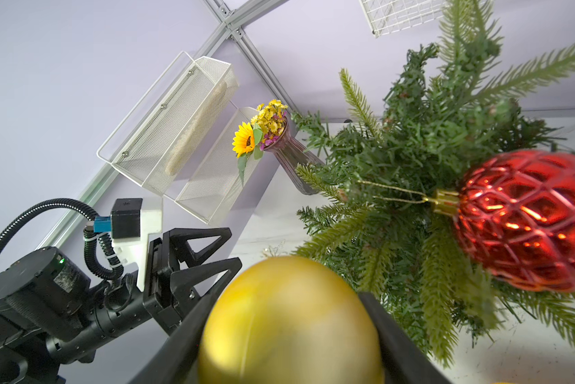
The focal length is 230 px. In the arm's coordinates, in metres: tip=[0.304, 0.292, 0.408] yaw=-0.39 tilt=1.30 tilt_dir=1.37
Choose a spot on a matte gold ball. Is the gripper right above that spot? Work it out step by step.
Matte gold ball: at (290, 328)
Where the gripper would land: (286, 306)
Error right in the picture: about 0.016 m
Error up in the picture: about -0.014 m
Picture right, in the arm's axes = (cos(yaw), sin(yaw)) = (cos(-0.39), sin(-0.39)) = (0.925, -0.380)
Picture up, in the arm's axes = (-sin(yaw), cos(yaw)) = (0.380, 0.925)
Move = error right * picture right + error up * picture up = 0.016 * (0.925, -0.380) + (-0.014) * (0.380, 0.925) = (0.009, -0.019) m
New position = tip + move = (0.304, 0.292) + (0.009, -0.019) = (0.313, 0.273) m
Distance to move = sqrt(0.009^2 + (-0.019)^2) = 0.021 m
Lined up (within 0.02 m)? 0.021 >= 0.02, so no
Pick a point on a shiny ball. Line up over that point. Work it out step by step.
Shiny ball: at (534, 220)
Where the gripper would land: (286, 306)
Error right in the picture: about 0.093 m
Error up in the picture: about 0.018 m
Picture right, in the arm's axes = (cos(yaw), sin(yaw)) = (cos(-0.39), sin(-0.39)) = (0.925, -0.380)
Picture up, in the arm's axes = (-sin(yaw), cos(yaw)) = (0.380, 0.925)
Move = error right * picture right + error up * picture up = 0.093 * (0.925, -0.380) + 0.018 * (0.380, 0.925) = (0.093, -0.019) m
New position = tip + move = (0.304, 0.292) + (0.093, -0.019) = (0.397, 0.273) m
Distance to move = sqrt(0.093^2 + (-0.019)^2) = 0.095 m
Lined up before moving (within 0.02 m)? 0.095 >= 0.02, so no
